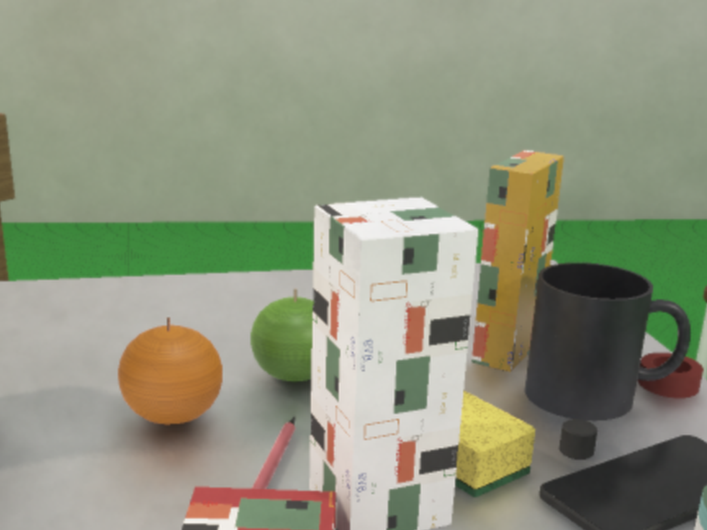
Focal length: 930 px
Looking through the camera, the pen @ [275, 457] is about 64 cm away.
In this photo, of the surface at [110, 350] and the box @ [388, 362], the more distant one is the surface at [110, 350].
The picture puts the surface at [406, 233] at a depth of 51 cm.
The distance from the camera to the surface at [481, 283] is 80 cm.
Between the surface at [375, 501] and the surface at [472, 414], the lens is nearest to the surface at [375, 501].
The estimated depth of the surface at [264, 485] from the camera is 61 cm.
